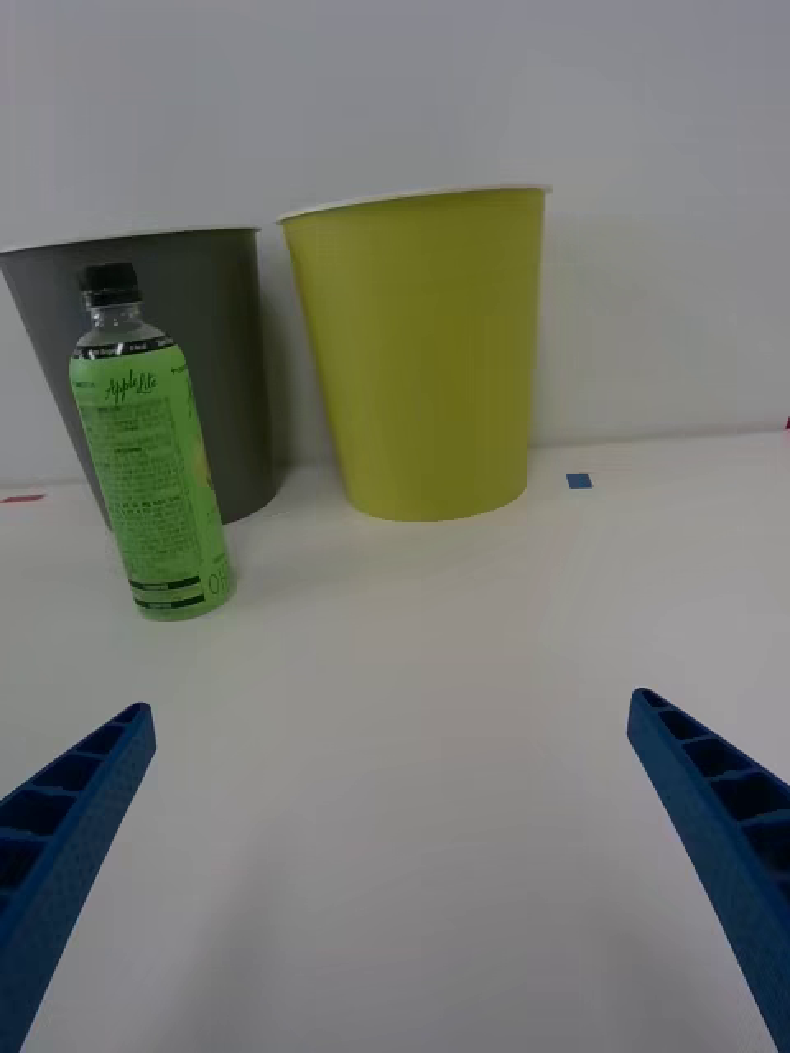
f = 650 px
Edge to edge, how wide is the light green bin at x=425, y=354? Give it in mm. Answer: Close to 170 millimeters.
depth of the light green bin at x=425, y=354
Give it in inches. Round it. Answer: The light green bin at x=425, y=354 sits about 18 inches away.
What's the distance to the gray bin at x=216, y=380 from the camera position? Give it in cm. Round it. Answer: The depth is 50 centimeters.
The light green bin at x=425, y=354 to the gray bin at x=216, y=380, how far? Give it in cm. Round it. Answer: Somewhere around 17 centimeters.
